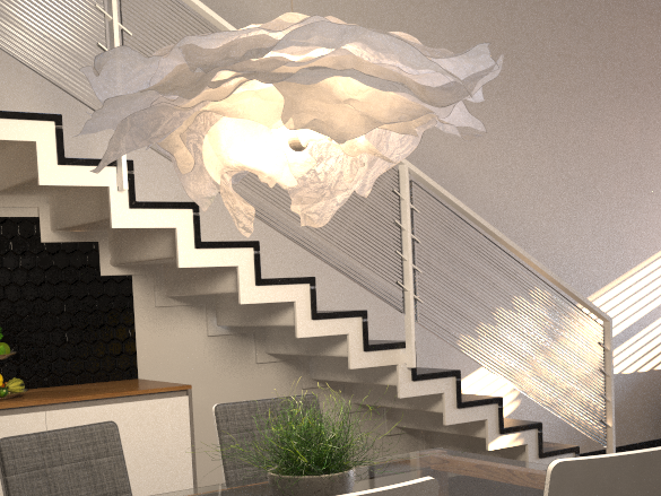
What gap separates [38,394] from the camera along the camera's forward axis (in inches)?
175

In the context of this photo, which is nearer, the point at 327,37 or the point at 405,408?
the point at 327,37

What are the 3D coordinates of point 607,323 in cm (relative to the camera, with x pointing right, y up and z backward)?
(159, -44, -577)

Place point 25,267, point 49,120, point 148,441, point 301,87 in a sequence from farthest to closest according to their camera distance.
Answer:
point 25,267 → point 148,441 → point 49,120 → point 301,87

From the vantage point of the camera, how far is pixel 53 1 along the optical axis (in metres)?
4.00

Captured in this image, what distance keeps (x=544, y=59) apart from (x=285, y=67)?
4.85 metres

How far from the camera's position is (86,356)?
4929 millimetres

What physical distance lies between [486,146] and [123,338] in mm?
2796

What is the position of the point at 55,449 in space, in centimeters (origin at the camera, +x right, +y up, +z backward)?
(-82, -60, -293)

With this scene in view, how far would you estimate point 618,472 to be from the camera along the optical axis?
7.02 feet

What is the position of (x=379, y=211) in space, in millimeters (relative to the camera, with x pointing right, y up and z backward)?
(231, 168, -4855)

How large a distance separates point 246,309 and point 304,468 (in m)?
2.57

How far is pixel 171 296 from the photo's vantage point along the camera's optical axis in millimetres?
5213

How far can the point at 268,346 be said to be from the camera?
5.49 meters

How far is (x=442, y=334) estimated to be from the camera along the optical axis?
504 centimetres

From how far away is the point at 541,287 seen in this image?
5.47 meters

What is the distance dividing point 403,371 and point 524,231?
215 centimetres

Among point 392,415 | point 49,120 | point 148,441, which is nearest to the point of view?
point 49,120

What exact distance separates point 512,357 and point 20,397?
2528 millimetres

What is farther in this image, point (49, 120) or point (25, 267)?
point (25, 267)

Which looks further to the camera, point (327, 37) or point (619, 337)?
point (619, 337)

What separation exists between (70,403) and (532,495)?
2.33 meters

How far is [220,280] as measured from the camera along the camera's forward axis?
4.70 meters
